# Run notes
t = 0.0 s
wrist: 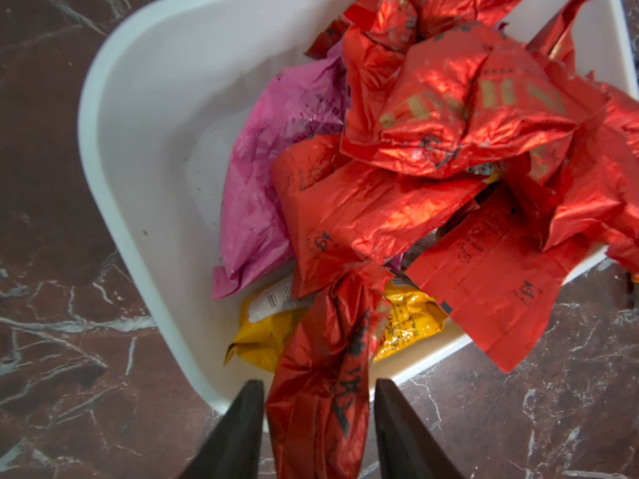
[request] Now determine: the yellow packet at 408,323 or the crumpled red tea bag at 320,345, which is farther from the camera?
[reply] yellow packet
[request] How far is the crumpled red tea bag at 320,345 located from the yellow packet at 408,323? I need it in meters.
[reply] 0.051
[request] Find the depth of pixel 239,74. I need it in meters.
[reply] 0.124
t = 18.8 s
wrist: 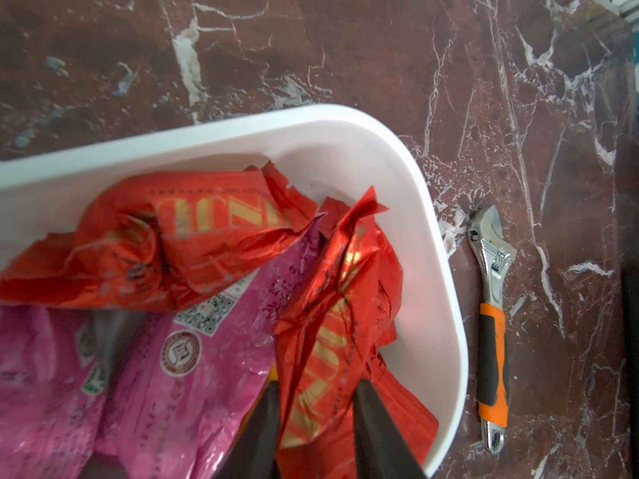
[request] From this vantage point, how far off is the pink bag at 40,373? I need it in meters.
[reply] 0.080
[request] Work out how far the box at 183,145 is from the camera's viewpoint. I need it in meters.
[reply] 0.082
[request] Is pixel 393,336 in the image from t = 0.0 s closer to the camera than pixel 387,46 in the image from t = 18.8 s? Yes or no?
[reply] yes
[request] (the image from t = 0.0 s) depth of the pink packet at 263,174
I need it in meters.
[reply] 0.120
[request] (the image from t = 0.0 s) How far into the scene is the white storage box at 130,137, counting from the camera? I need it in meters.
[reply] 0.103
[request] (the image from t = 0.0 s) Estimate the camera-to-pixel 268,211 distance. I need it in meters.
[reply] 0.117
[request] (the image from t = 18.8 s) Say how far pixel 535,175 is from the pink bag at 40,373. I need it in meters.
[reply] 0.395
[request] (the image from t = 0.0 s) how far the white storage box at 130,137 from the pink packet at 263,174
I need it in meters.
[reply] 0.052
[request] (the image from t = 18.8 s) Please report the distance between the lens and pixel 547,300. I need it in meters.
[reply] 0.298
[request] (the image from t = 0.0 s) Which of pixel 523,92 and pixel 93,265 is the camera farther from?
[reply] pixel 93,265
